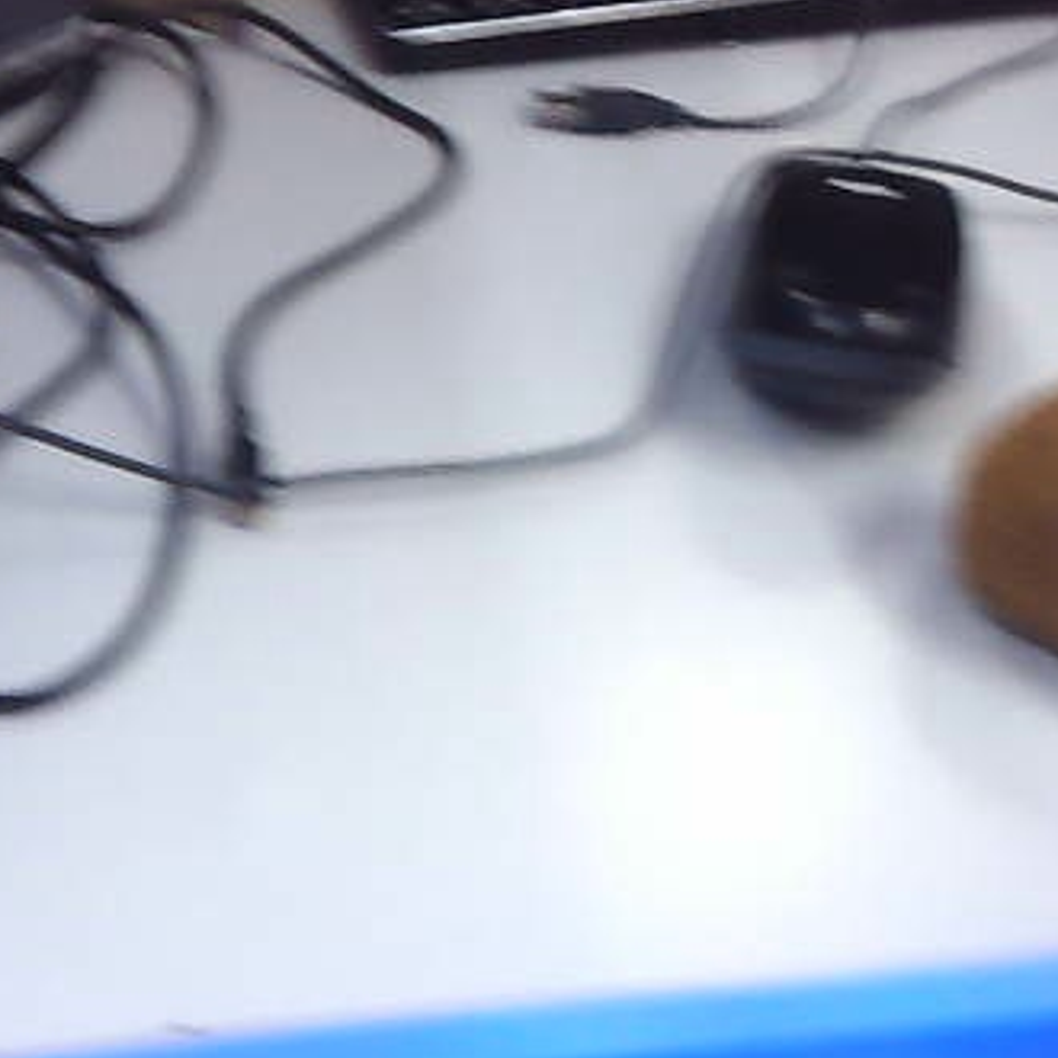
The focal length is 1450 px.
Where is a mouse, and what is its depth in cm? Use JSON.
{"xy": [841, 319], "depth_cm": 31.8}
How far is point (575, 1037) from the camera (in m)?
0.255
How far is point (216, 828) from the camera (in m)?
0.274
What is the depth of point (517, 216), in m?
0.411
